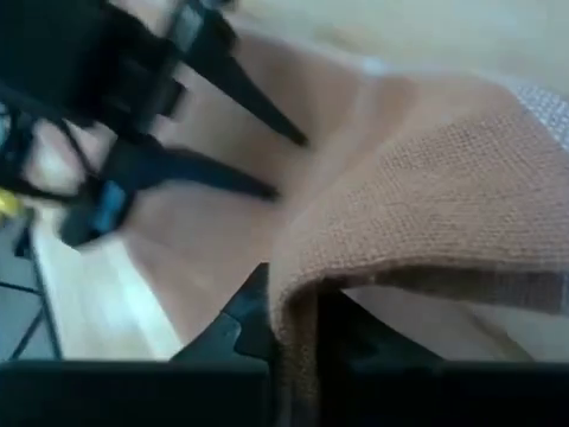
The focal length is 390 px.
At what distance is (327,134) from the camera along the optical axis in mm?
195

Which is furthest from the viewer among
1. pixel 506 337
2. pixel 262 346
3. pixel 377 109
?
pixel 377 109

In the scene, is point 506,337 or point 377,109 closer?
point 506,337

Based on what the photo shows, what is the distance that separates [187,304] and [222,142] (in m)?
0.102

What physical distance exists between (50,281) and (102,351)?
12.2 cm

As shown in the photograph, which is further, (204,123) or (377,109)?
(204,123)

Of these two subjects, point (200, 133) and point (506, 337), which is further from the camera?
point (200, 133)

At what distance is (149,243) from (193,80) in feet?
0.393

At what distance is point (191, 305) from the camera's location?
22.7cm

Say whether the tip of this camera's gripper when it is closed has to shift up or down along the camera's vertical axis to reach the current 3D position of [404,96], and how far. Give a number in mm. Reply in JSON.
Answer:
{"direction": "up", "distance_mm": 70}

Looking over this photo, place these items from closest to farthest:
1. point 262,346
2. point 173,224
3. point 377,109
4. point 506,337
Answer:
point 262,346, point 506,337, point 377,109, point 173,224

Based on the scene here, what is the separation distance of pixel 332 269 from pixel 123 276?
9.24 inches

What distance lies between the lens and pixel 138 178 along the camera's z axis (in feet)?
0.627

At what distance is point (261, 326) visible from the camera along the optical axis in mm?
66

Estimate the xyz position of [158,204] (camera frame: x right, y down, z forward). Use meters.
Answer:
(-0.089, -0.006, 0.266)

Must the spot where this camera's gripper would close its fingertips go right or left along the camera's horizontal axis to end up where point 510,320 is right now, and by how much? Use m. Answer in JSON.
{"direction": "right", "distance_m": 0.076}

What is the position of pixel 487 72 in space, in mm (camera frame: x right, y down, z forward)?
(78, -54, 155)

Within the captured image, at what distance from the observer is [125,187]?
19.4cm

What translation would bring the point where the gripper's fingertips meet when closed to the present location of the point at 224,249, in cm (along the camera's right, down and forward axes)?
(-3.6, 0.2, 11.0)

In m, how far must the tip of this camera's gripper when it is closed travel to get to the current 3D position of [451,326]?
0.076

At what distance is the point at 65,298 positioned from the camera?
316 mm

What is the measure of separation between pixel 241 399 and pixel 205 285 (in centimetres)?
19.5

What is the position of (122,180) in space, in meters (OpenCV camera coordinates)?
(-0.082, -0.017, 0.190)

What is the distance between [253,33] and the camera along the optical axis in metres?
0.240

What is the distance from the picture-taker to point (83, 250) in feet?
1.043

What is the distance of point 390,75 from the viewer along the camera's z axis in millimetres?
180
